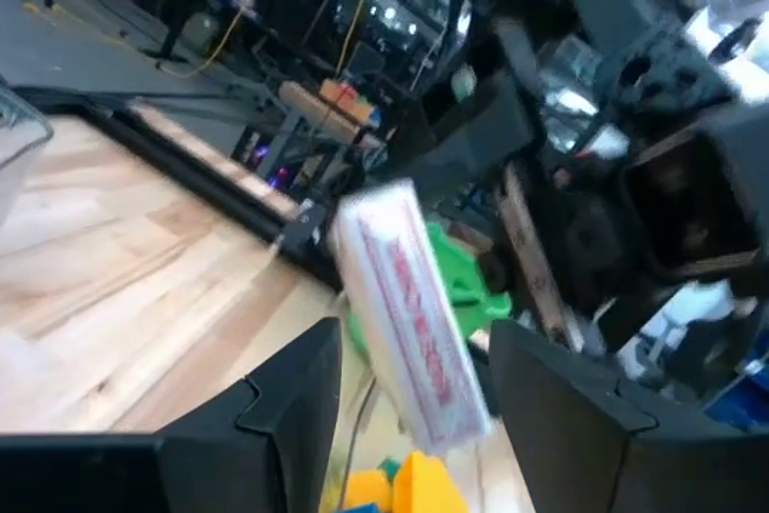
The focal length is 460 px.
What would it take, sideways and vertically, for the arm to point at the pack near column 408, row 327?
left by 0.3cm / up by 0.1cm
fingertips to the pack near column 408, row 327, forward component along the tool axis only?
approx. 0.6cm
